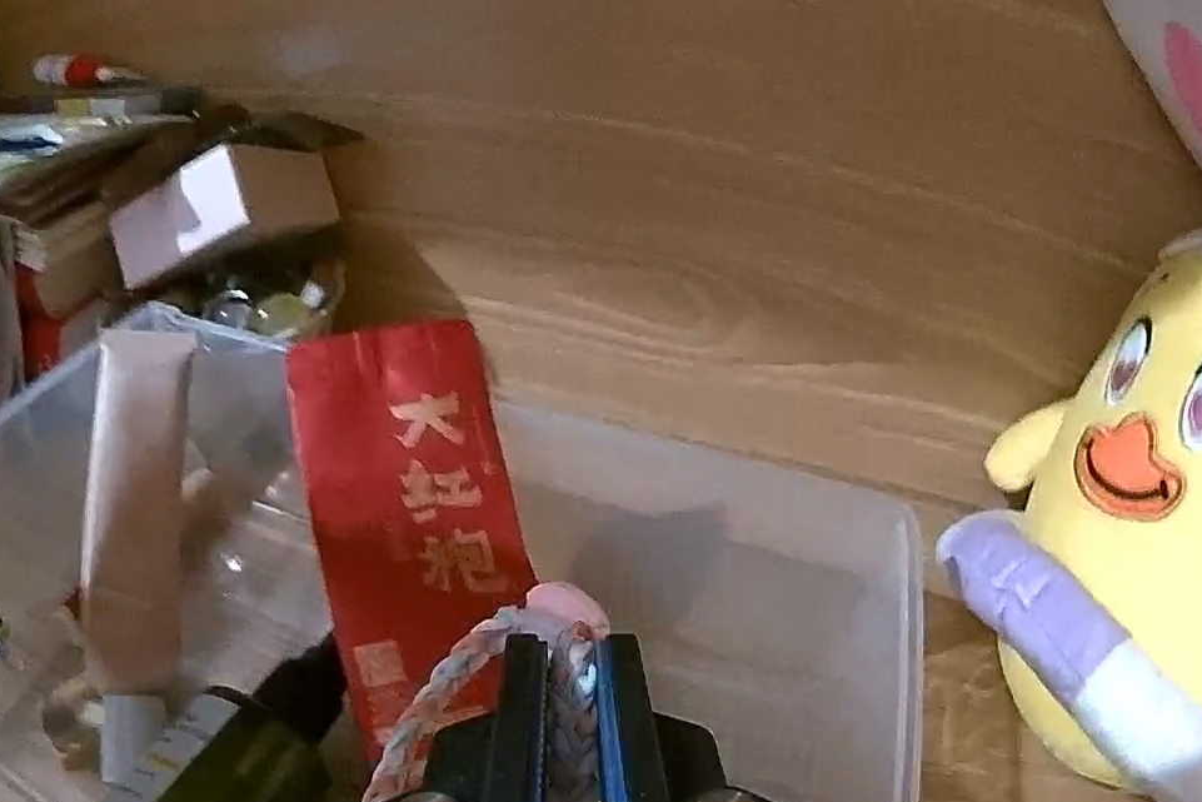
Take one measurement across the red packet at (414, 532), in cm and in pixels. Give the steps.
Actual size ≈ 5.4 cm
Opposite edges: (319, 555), (515, 508)
Size in pixels = √((515 − 319)² + (555 − 508)²) = 202 px
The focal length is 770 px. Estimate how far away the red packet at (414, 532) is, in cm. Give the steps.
Distance = focal length × actual size ÷ size in pixels = 770 × 5.4 ÷ 202 = 20.6 cm
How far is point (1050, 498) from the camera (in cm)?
20.7
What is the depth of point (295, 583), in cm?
25.5
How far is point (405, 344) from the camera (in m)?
0.210
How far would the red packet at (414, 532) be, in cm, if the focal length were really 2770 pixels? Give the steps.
Distance = focal length × actual size ÷ size in pixels = 2770 × 5.4 ÷ 202 = 74.0 cm
